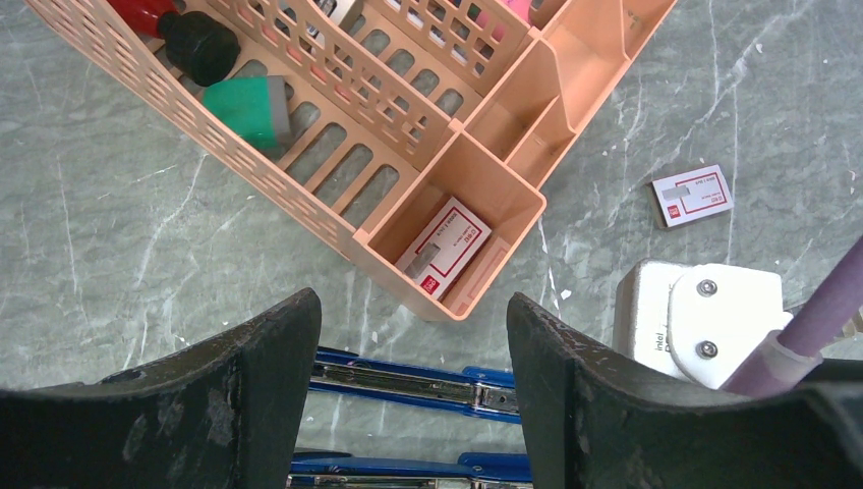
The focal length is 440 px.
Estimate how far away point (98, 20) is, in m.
0.199
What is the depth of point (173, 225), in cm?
28.3
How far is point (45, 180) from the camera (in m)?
0.273
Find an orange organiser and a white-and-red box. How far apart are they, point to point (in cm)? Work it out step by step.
Orange organiser: pixel (531, 76), depth: about 28.3 cm
White-and-red box: pixel (445, 247), depth: about 29.9 cm
Offset across the image: about 12.3 cm
Depth offset = 29.9 - 28.3 = 1.6 cm
Total distance = sqrt(offset across the image^2 + depth offset^2) = sqrt(12.3^2 + 1.6^2) = 12.4 cm
